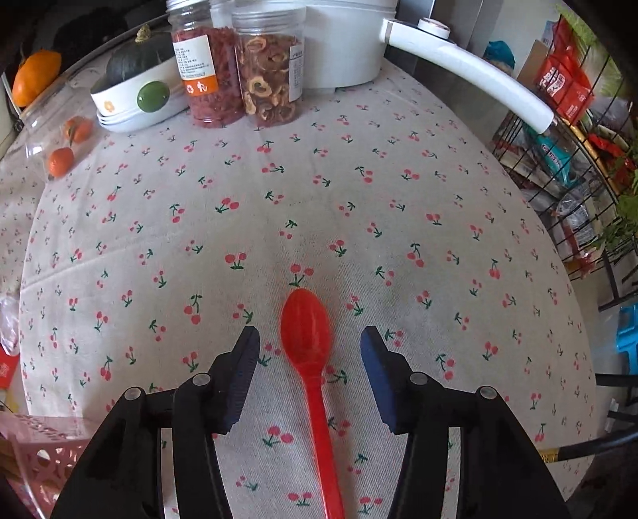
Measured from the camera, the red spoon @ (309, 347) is 125 mm away.
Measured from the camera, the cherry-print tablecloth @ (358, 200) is 175 mm away.
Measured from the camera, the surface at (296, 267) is 152 mm away.
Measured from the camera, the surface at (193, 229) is 158 mm away.
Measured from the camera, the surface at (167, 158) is 185 mm away.
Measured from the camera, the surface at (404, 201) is 178 mm away.
